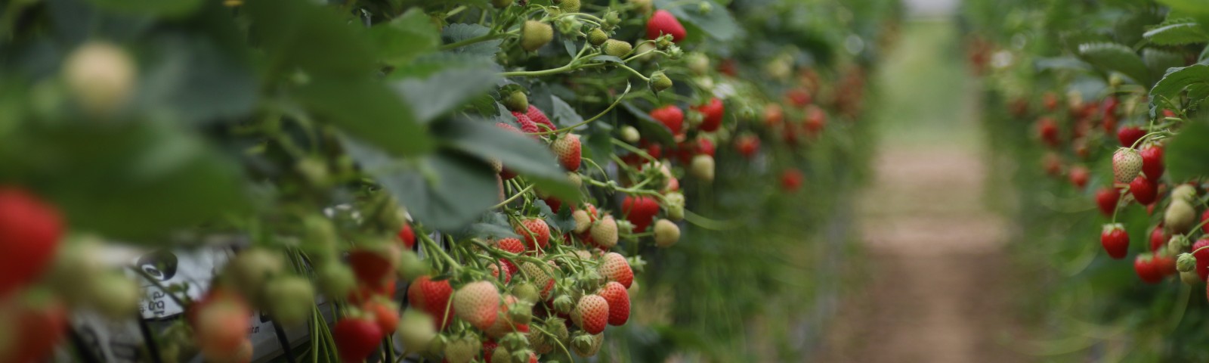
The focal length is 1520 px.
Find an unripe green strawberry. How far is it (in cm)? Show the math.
Position in the image: (100, 76)
Opposite edges: (78, 48), (121, 106)
Span in the image = √((121 − 78)² + (106 − 48)²) = 72 px
True span ≈ 2.6 cm
Depth = focal length × true span ÷ span in the image = 1520 × 2.6 ÷ 72 = 54.9 cm
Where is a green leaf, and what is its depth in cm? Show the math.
Position in the image: (432, 184)
Opposite edges: (348, 154), (497, 203)
Span in the image = √((497 − 348)² + (203 − 154)²) = 157 px
True span ≈ 7.4 cm
Depth = focal length × true span ÷ span in the image = 1520 × 7.4 ÷ 157 = 71.6 cm
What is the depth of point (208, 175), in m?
0.57
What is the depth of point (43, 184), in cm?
57.2
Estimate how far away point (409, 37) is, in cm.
74.6
